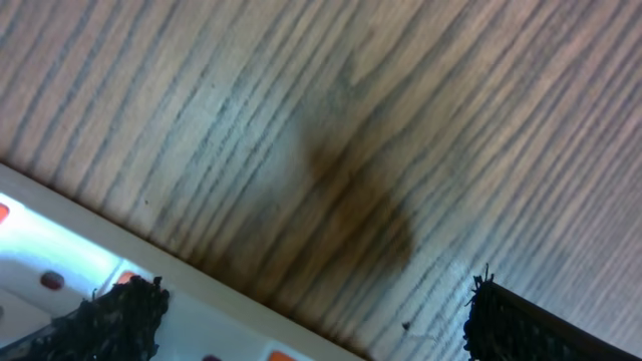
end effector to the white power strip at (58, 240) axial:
1cm
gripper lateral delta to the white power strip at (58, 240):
8cm to the left
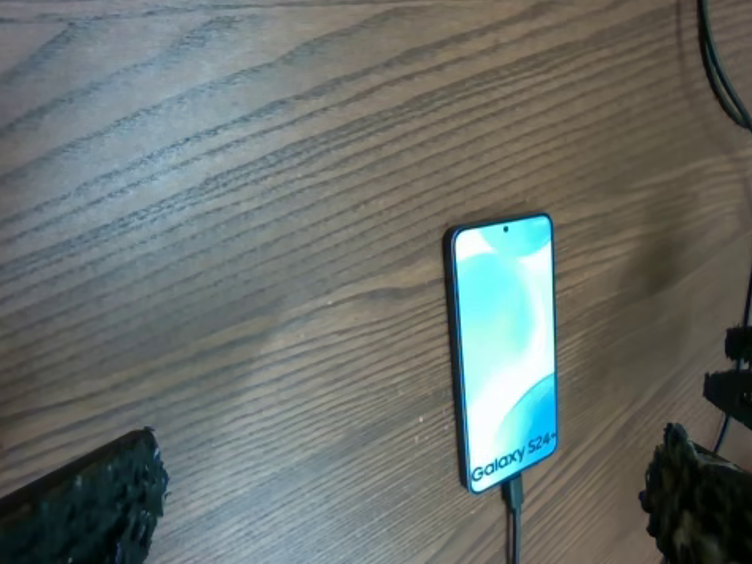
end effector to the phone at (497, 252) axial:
19cm
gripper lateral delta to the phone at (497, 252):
5cm to the right
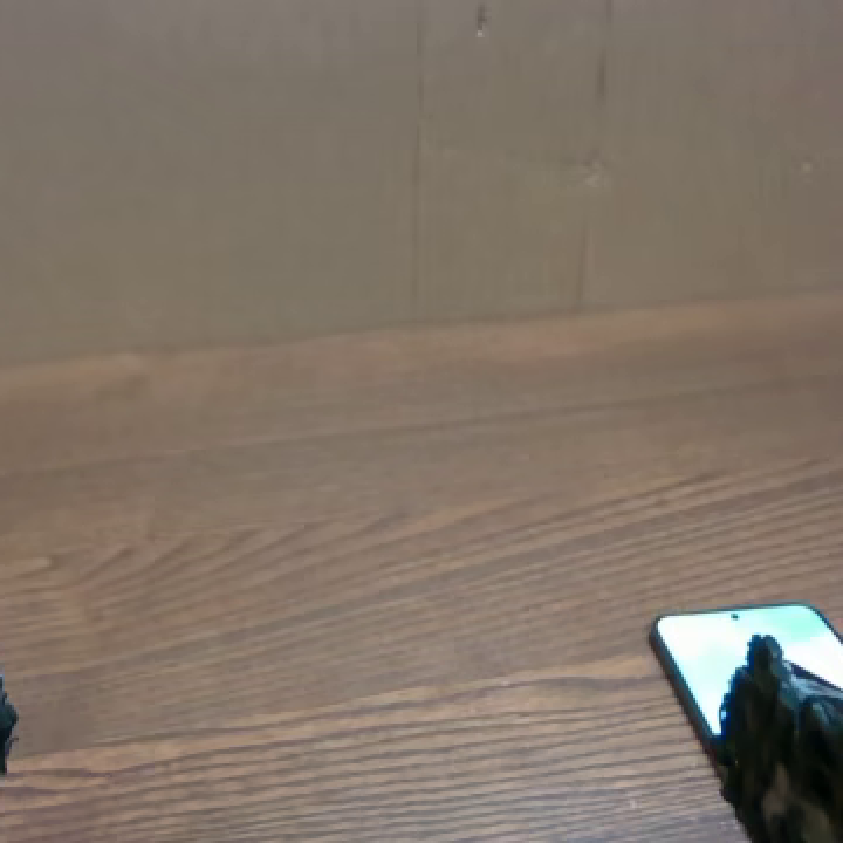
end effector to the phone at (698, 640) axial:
17cm
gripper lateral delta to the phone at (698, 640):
13cm to the right
